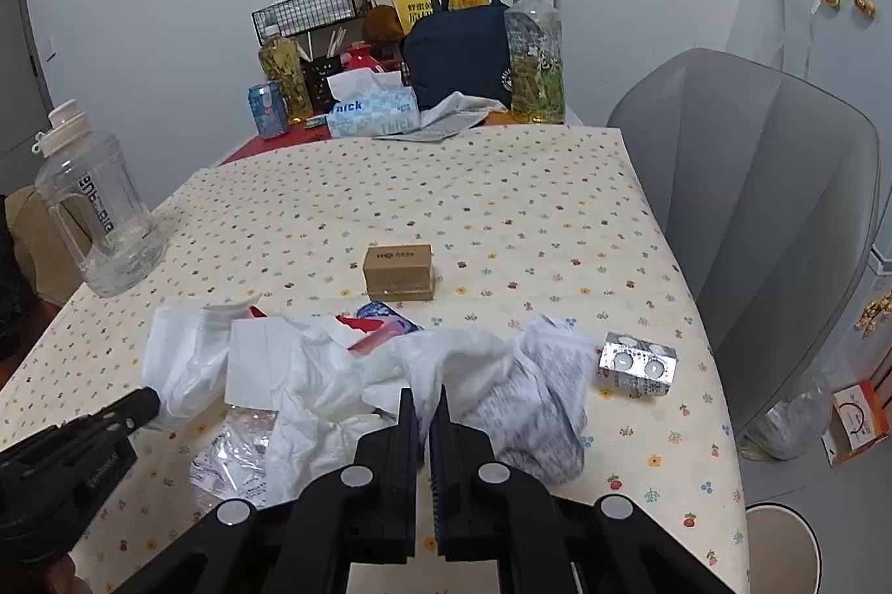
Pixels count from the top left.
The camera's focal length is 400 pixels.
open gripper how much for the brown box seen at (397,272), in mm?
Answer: 48
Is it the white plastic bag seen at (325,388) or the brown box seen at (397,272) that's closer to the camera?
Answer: white plastic bag
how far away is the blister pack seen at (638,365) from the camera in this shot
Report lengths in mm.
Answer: 179
